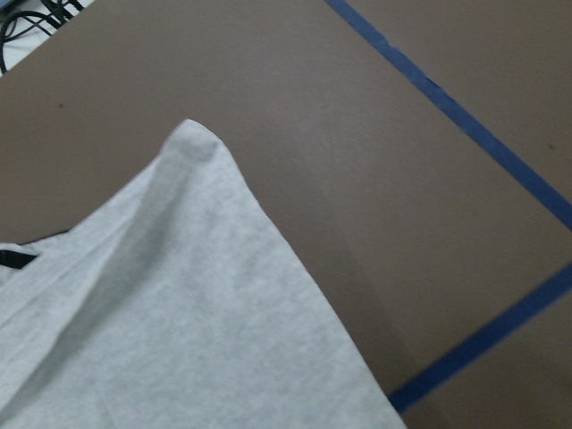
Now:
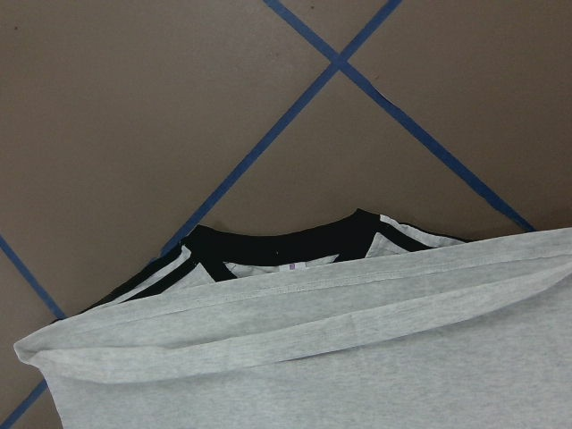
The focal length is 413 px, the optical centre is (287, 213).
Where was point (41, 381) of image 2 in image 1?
out of view
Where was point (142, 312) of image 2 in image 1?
out of view
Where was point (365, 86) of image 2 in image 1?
out of view
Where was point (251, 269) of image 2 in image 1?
out of view
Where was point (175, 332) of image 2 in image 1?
out of view
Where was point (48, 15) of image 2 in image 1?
[108, 95]
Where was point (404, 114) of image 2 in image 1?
out of view
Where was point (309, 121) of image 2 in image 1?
[538, 355]
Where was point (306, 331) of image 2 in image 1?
out of view
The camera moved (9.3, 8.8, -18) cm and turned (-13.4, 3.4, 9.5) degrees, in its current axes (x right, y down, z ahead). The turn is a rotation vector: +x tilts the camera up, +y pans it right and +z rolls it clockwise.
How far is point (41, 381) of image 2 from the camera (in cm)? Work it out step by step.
In image 1: out of view, so can't triangulate
Estimated depth ≈ 45.1 cm
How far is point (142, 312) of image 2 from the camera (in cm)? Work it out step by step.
In image 1: out of view, so can't triangulate
Estimated depth ≈ 42.3 cm
